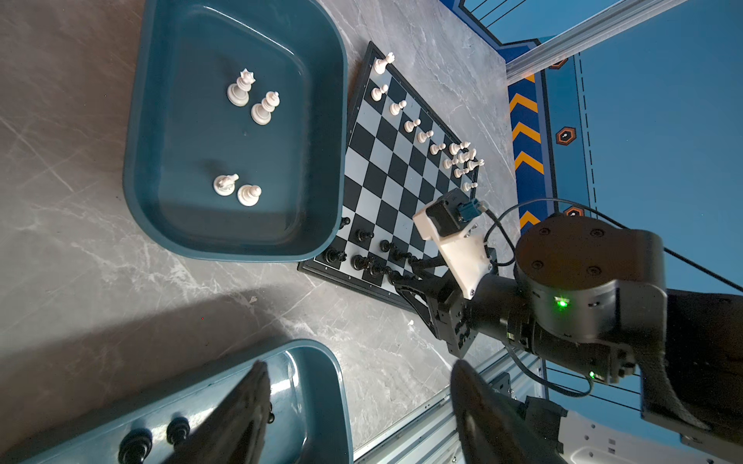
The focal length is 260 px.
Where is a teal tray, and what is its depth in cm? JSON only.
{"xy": [194, 137], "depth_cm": 24.1}
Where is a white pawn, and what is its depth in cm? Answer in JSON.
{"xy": [261, 110], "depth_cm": 27.1}
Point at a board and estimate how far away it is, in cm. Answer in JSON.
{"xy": [398, 178], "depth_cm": 38.7}
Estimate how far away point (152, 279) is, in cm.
21.8
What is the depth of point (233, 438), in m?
0.068
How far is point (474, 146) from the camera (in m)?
0.585
